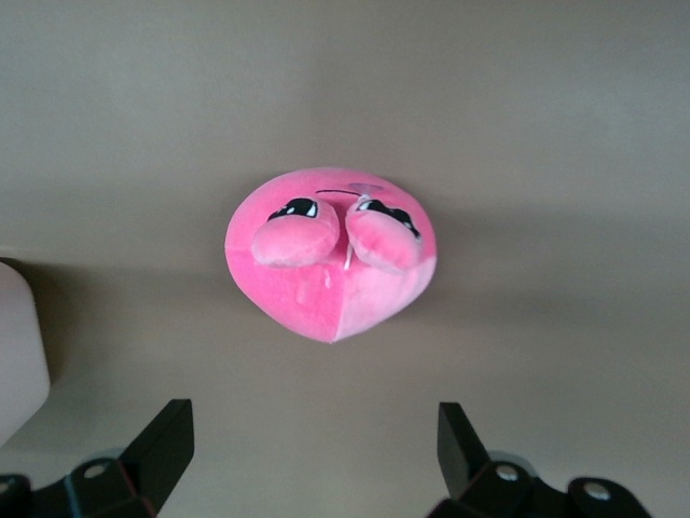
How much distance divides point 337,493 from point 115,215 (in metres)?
0.434

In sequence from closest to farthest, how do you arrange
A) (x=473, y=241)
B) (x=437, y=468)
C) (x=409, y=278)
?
(x=409, y=278)
(x=473, y=241)
(x=437, y=468)

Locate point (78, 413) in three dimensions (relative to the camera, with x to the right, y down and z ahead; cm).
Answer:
(-33.7, 19.1, 51.6)

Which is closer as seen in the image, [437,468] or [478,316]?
[478,316]

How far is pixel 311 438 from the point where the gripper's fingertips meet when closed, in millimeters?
389

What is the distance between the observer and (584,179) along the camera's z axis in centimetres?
41.9

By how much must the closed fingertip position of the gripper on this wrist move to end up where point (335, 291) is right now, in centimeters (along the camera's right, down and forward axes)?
(0.2, -3.6, 15.1)

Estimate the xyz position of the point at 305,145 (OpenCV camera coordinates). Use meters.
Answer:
(-0.042, -0.115, 0.417)

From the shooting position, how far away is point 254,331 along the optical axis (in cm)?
47.7

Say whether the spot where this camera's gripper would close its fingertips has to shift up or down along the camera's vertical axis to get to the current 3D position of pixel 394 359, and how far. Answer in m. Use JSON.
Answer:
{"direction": "down", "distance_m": 0.055}

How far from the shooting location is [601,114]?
401 mm

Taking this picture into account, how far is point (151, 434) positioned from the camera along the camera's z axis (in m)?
0.124

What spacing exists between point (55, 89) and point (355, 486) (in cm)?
56.3

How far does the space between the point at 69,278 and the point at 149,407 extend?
0.180m

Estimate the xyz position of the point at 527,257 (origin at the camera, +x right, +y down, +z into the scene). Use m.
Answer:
(0.192, -0.004, 0.444)

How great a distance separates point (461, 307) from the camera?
46.1cm

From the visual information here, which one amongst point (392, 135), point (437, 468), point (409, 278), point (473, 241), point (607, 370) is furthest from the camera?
point (437, 468)

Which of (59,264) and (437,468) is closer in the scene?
(59,264)

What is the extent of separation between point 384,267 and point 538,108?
25.6cm

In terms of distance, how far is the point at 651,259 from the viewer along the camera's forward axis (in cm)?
44.1

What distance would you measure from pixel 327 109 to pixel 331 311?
0.204 metres

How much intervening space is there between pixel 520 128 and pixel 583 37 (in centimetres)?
9.6

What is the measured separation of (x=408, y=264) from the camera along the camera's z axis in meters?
0.269

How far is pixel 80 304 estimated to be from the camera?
474mm

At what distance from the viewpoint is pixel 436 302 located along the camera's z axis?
461 mm

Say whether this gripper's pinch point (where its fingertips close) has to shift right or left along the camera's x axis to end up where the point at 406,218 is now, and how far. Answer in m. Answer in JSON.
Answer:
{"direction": "right", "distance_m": 0.051}

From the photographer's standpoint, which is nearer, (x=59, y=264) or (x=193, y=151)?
(x=193, y=151)
